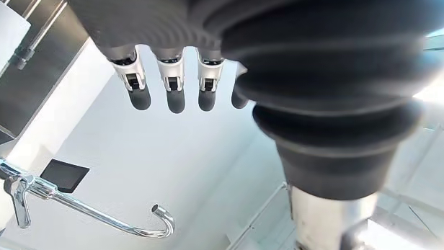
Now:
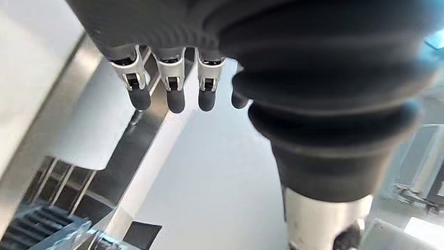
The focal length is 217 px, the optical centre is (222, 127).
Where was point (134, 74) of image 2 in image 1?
on the gripper
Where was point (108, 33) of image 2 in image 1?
on the gripper
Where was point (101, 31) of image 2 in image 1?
on the gripper
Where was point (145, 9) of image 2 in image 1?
on the gripper
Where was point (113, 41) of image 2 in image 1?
on the gripper
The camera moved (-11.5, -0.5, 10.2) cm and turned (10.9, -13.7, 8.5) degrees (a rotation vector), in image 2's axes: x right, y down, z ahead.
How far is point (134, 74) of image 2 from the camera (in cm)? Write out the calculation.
Same point in image 1: it moves with the camera, so can't triangulate
Estimated depth ≈ 14.4 cm
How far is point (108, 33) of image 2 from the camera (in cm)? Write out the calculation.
Same point in image 1: it moves with the camera, so can't triangulate
Estimated depth ≈ 9.0 cm
